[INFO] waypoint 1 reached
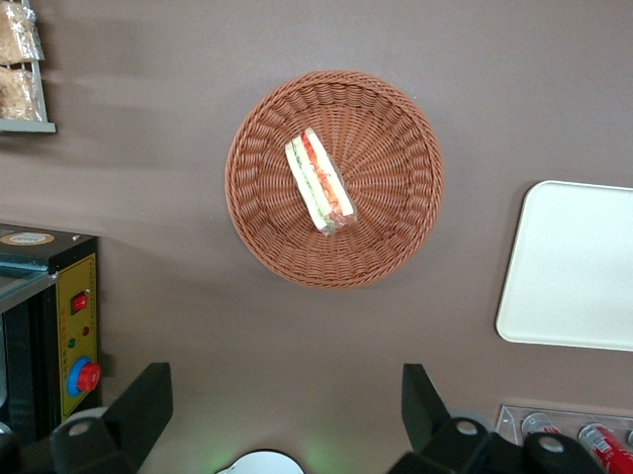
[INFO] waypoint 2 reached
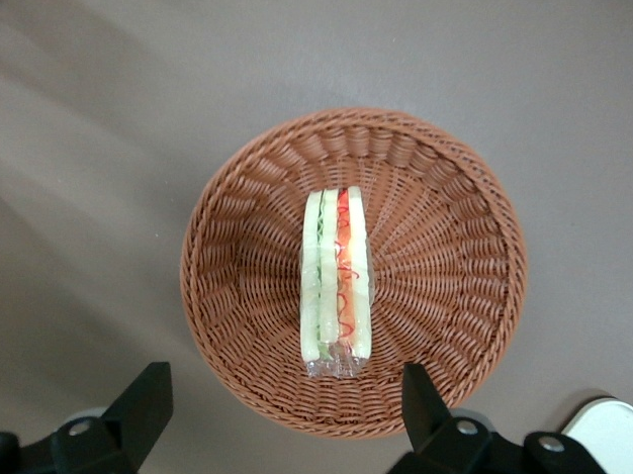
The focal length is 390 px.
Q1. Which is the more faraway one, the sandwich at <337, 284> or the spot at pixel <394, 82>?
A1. The spot at pixel <394, 82>

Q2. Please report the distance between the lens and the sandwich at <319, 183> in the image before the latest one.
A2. 483 millimeters

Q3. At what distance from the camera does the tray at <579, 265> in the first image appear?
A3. 612 millimeters

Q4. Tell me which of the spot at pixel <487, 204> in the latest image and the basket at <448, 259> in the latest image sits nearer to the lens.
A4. The spot at pixel <487, 204> in the latest image

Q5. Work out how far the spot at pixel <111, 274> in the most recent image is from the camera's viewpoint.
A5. 390 millimeters

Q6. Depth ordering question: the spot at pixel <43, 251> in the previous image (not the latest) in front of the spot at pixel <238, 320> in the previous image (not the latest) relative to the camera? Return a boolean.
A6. True

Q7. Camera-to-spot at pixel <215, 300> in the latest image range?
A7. 358 millimeters

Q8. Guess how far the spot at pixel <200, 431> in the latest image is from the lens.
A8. 419 millimeters

